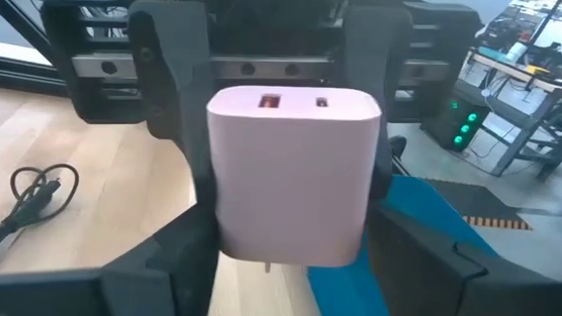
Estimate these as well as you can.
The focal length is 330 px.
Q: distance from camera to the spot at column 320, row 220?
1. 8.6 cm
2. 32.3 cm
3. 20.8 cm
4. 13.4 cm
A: 1
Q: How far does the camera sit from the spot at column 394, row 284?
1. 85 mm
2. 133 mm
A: 1
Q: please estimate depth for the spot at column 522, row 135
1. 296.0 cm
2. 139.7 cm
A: 1
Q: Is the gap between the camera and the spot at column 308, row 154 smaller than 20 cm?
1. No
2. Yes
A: 2
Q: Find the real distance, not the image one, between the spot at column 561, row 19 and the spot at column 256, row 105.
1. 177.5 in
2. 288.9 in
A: 1
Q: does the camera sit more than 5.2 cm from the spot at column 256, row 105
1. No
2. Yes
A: 2
